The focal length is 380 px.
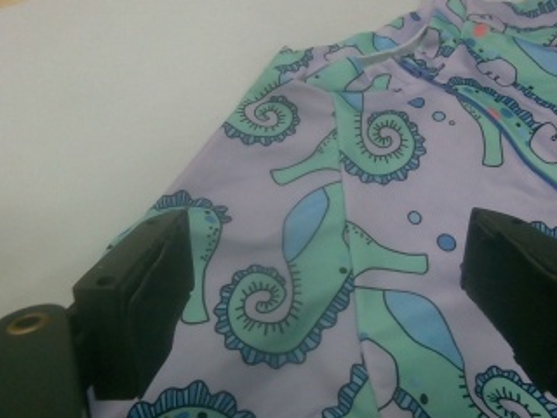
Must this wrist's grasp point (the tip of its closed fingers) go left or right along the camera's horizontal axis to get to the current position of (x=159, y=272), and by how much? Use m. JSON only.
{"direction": "left", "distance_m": 0.038}

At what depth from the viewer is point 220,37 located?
0.230 meters

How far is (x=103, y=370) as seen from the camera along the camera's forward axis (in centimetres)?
6.9

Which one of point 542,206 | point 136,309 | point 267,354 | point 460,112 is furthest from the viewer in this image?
point 460,112

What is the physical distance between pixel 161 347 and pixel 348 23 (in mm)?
229

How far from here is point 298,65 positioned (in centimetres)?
20.5

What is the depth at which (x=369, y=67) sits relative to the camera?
0.671 ft

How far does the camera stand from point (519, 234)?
80 millimetres

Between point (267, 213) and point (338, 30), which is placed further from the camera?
point (338, 30)

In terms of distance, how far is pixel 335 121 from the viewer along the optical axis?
0.606 feet

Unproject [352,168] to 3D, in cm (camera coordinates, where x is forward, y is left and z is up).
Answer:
(17.4, -3.4, 1.9)

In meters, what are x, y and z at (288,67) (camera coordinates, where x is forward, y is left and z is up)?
(0.203, -0.005, 0.076)

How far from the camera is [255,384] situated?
13.2 centimetres

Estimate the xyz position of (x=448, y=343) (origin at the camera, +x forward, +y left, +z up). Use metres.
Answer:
(0.135, -0.062, -0.049)

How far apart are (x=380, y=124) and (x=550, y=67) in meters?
0.119

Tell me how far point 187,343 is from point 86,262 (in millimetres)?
55

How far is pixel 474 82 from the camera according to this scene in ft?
0.658

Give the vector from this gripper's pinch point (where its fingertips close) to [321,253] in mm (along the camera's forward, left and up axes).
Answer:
(42, -4, -11)

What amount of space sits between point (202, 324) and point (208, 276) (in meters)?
0.019

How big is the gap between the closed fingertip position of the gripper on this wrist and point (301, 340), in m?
0.048

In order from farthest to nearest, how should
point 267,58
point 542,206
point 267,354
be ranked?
point 267,58
point 542,206
point 267,354

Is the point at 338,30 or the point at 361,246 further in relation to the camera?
the point at 338,30

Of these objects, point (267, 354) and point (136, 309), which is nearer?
point (136, 309)

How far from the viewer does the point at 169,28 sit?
0.765ft

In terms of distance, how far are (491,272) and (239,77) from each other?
6.72 inches

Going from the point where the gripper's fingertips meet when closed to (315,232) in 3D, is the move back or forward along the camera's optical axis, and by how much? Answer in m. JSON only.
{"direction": "forward", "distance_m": 0.047}

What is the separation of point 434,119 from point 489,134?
28 mm
